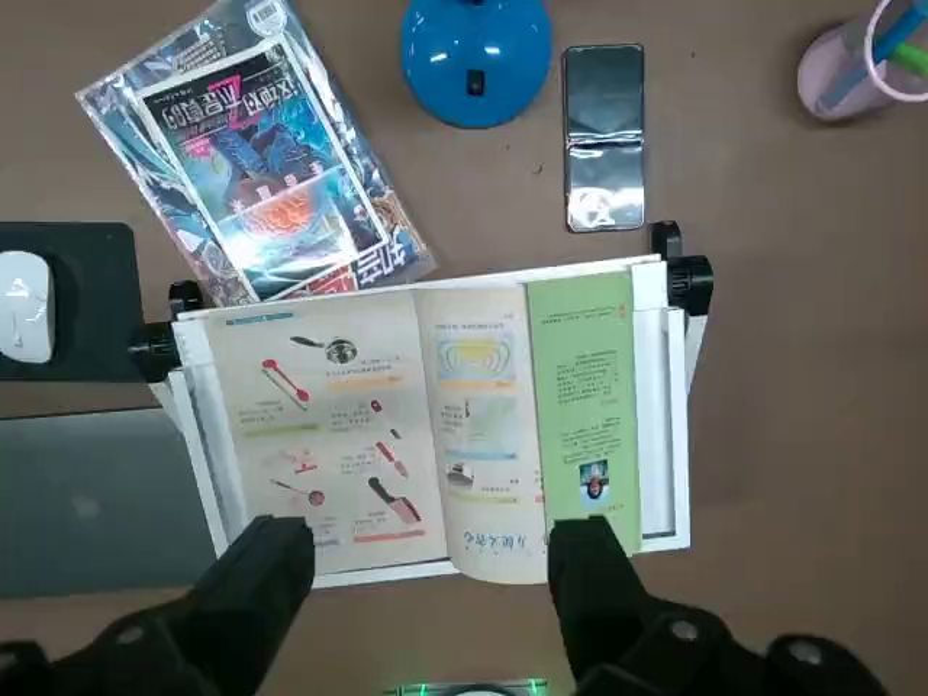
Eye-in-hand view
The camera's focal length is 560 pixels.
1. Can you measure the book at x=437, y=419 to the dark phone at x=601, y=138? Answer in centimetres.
Just about 30.8 centimetres.
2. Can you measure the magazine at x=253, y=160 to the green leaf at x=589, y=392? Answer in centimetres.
Just about 36.5 centimetres.
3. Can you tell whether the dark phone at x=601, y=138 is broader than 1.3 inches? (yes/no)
yes
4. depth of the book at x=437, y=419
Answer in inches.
I'd say 17.8 inches.
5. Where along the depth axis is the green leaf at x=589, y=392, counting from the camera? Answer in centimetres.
It's about 43.6 centimetres away.
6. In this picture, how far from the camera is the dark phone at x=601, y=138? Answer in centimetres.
I'd estimate 52.9 centimetres.
